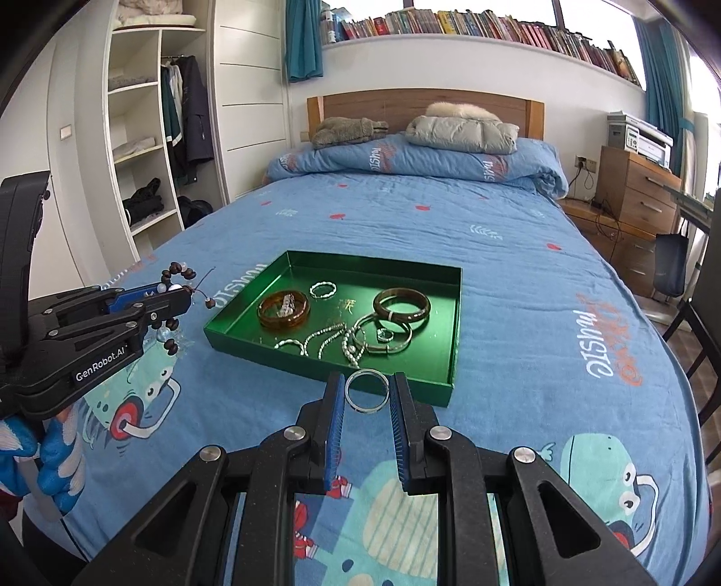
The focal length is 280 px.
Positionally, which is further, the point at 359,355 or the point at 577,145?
the point at 577,145

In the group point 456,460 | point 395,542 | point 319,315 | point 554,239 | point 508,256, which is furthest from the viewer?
point 554,239

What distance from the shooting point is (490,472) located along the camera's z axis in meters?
0.061

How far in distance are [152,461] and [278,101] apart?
2191 mm

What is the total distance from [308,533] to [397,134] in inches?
61.67

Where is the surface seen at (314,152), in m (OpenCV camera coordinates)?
(-0.281, -0.828, 1.302)

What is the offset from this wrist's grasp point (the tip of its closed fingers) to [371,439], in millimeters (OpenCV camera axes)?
(3, 81, 98)

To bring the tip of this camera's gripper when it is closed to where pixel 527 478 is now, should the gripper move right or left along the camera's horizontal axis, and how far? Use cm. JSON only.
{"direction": "right", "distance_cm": 3.9}

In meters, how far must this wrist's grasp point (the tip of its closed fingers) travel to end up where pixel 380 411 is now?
0.135

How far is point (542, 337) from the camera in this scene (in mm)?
314

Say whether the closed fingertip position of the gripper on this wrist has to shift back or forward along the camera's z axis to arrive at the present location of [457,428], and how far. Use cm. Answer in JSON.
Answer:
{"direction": "forward", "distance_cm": 9.9}

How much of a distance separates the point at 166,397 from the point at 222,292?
217 mm

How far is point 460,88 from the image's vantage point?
1.246 m

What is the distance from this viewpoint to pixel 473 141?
3.408ft

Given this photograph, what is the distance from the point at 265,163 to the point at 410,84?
1110mm

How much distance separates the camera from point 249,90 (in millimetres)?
1262

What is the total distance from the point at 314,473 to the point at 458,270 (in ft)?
1.236

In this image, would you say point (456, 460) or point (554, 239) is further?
point (554, 239)

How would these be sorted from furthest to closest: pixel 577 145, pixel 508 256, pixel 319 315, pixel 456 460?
pixel 577 145 > pixel 508 256 > pixel 319 315 > pixel 456 460

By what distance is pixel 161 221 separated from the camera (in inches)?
48.66

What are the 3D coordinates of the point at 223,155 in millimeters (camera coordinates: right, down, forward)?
(-840, -888, 1284)

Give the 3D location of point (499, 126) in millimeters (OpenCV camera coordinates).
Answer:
(630, -860, 1002)

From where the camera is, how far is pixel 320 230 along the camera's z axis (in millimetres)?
634

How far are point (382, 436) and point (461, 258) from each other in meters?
0.377

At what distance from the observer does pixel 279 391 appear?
0.274 metres

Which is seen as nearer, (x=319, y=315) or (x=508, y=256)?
(x=319, y=315)

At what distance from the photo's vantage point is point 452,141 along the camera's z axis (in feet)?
3.502
